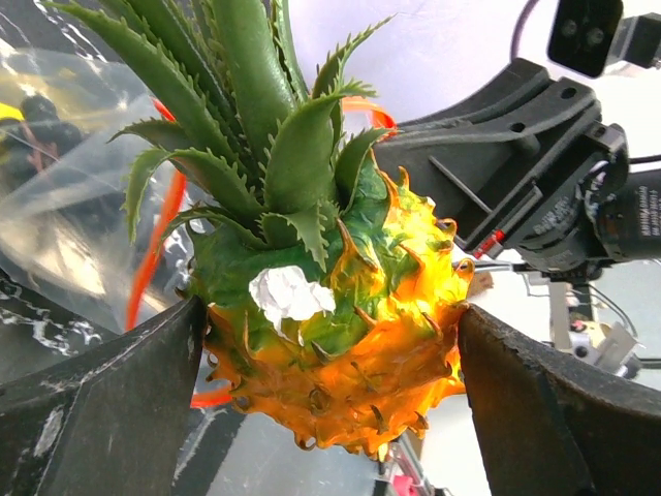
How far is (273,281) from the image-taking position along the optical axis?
11.9 centimetres

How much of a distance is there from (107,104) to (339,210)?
329mm

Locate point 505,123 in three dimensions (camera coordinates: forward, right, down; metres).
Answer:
(0.220, 0.087, -0.062)

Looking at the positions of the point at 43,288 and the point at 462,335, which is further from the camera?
the point at 43,288

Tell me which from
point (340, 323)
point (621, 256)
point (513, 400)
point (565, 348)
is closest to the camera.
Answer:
point (513, 400)

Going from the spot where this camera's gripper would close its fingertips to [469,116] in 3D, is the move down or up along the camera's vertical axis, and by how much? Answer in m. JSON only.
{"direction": "up", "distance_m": 0.088}

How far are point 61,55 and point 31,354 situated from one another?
23.4 cm

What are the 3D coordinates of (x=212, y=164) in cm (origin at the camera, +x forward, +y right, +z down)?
(11.2, -2.9, -2.1)

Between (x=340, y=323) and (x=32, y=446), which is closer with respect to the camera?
(x=32, y=446)

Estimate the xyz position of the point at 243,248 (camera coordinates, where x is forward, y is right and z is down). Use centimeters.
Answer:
(13.1, -2.5, 0.0)

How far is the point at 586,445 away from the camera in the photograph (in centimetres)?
6.8

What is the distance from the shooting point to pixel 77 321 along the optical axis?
0.350 m

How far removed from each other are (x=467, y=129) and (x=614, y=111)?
0.542m

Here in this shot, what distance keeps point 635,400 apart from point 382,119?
0.164 m

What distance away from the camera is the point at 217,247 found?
0.133m

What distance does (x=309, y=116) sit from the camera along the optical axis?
0.105 m

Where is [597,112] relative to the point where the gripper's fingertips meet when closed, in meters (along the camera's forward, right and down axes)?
(0.073, 0.135, -0.089)

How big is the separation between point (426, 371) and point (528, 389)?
0.044 meters

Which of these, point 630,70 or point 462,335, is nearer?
point 462,335

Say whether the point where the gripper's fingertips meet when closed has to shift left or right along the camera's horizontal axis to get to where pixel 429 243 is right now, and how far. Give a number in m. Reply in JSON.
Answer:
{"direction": "right", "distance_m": 0.029}

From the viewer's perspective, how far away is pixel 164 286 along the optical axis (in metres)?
0.409

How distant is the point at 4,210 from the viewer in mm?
285

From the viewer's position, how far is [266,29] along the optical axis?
0.105 m

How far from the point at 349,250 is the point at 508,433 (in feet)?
0.192

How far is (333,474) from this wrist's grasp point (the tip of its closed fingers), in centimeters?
61.1

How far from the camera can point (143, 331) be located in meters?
0.110

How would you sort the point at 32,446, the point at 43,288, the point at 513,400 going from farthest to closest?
the point at 43,288 → the point at 513,400 → the point at 32,446
